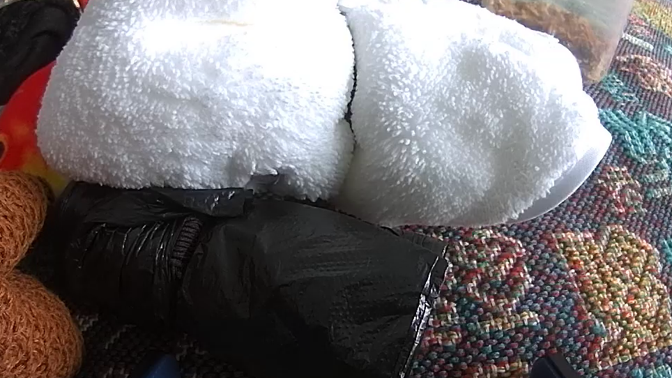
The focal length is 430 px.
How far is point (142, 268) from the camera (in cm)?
9.3
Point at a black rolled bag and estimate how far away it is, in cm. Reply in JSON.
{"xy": [285, 289], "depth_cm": 8.4}
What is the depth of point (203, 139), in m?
0.084
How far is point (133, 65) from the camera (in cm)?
7.1
